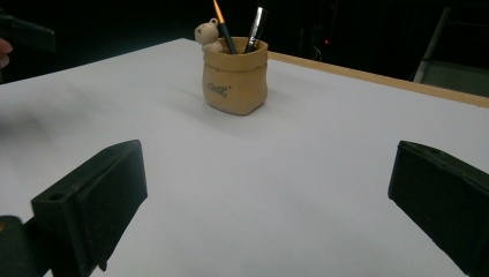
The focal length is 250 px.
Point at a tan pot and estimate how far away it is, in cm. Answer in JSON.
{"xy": [234, 89], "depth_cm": 29.3}
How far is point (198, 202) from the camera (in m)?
0.204
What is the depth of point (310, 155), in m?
0.249
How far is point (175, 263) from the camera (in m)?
0.163
